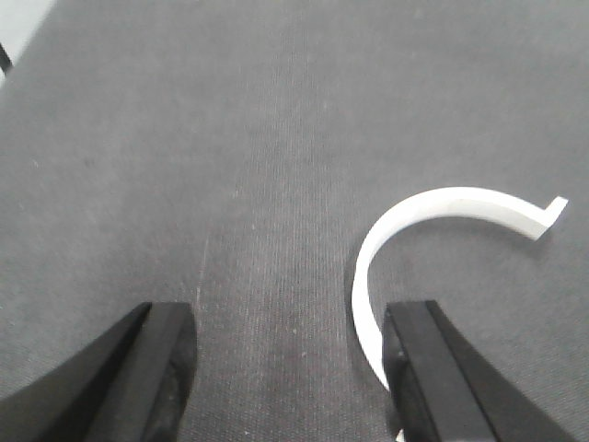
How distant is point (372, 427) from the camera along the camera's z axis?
9.97 inches

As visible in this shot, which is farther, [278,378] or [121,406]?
[278,378]

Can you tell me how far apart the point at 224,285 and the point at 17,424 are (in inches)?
9.58

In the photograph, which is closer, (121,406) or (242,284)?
(121,406)

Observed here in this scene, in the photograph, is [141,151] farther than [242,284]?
Yes

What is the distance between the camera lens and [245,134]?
0.40 metres

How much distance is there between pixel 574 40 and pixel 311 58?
0.27 meters

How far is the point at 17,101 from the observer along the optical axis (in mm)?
438

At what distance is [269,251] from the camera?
0.32 meters

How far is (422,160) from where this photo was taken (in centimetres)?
37.1

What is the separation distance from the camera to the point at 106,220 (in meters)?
0.35

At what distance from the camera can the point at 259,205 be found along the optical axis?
13.73 inches

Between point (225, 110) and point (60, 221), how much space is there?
0.17 m

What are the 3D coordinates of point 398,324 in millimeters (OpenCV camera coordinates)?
(23, 25, 93)

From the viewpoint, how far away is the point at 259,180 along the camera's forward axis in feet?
1.19

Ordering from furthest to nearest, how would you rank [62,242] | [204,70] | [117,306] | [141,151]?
[204,70]
[141,151]
[62,242]
[117,306]

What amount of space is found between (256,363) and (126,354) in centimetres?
20.3

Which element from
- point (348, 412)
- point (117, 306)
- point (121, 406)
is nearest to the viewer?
point (121, 406)

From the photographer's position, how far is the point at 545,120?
0.40 meters

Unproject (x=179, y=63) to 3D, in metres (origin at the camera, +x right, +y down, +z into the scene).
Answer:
(-0.106, -0.139, 0.461)

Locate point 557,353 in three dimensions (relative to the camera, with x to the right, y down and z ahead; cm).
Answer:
(16.4, 9.1, 27.5)

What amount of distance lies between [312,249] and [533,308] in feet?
0.48

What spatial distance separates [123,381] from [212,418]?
203mm
